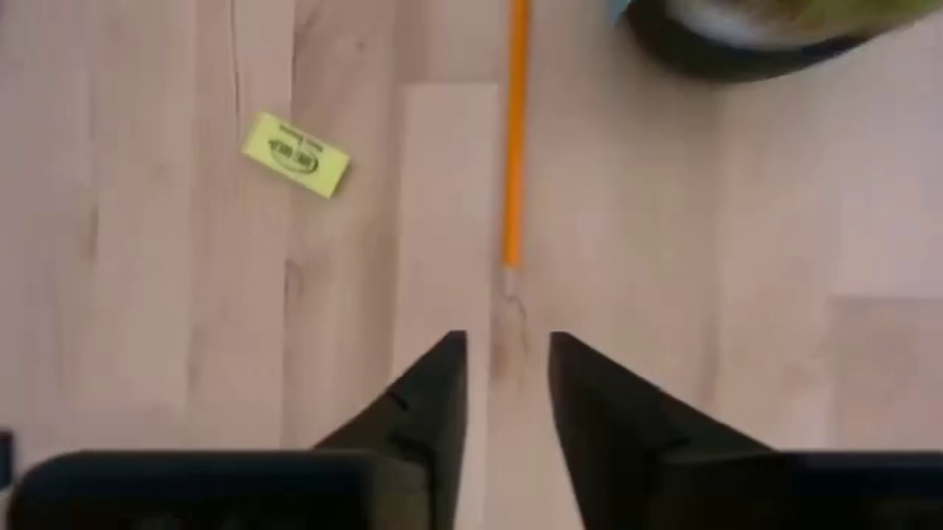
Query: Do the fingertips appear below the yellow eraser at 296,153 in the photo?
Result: yes
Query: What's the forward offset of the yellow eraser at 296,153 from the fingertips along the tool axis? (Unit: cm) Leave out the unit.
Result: 11.6
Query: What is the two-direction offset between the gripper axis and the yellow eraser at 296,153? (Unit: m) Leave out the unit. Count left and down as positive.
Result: [+0.085, -0.030]
